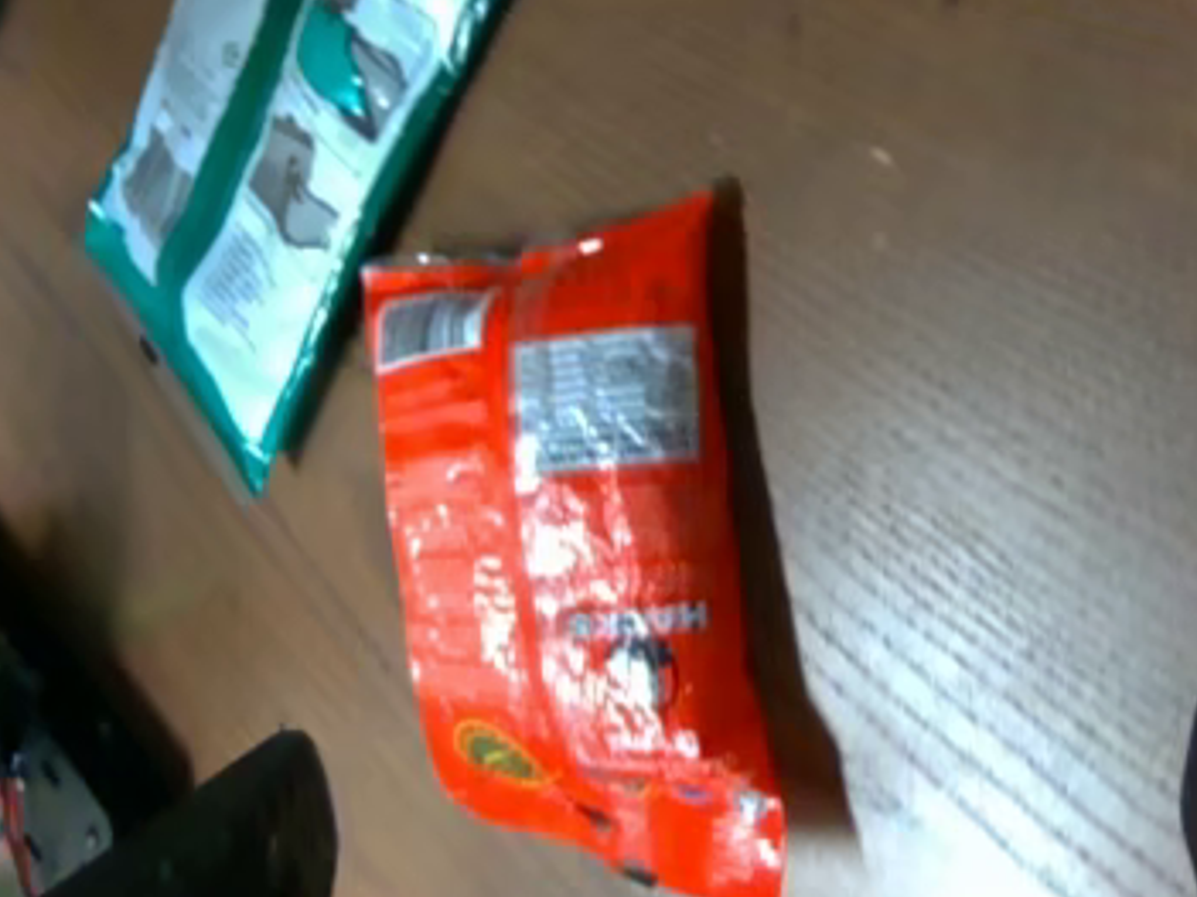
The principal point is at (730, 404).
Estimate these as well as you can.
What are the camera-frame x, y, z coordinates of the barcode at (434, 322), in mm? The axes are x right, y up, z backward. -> (-74, 21, -279)
